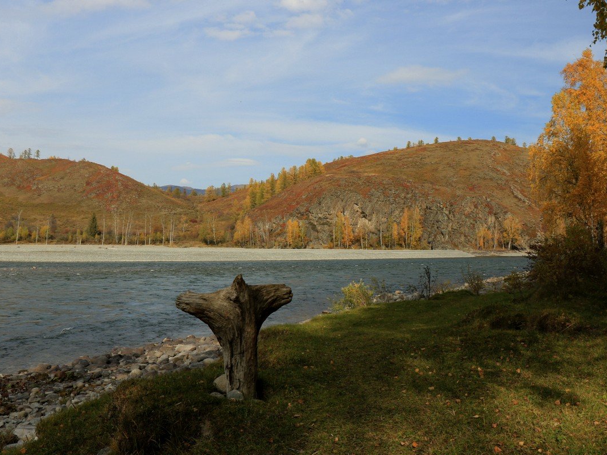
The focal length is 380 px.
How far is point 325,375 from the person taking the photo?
29.7ft

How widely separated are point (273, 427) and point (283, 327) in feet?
23.0

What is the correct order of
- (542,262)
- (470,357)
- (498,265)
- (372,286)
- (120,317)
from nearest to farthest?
(470,357) < (542,262) < (120,317) < (372,286) < (498,265)

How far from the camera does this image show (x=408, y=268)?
58.4 meters

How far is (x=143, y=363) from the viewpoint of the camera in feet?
45.3

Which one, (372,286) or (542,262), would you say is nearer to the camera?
(542,262)

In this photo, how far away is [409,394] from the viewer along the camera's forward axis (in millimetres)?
7802

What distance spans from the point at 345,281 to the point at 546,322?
3013cm

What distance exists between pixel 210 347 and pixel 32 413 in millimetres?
6452

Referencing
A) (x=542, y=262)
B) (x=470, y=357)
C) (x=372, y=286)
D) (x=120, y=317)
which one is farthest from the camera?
(x=372, y=286)

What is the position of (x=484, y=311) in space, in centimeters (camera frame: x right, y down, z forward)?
(605, 280, 1276)

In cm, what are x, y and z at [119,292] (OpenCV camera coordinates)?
(-1515, 531, 3166)

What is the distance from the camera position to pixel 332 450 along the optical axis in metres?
6.02

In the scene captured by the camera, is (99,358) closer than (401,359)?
No

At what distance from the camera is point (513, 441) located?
5976 mm

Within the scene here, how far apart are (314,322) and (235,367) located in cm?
839

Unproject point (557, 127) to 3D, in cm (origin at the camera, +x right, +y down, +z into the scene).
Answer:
(1669, -660, 2508)

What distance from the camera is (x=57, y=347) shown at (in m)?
16.4

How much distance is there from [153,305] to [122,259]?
49.5 metres

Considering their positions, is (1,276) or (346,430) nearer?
(346,430)

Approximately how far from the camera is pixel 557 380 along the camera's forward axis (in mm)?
7796

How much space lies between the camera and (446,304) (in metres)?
17.4

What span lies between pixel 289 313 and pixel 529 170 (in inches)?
775
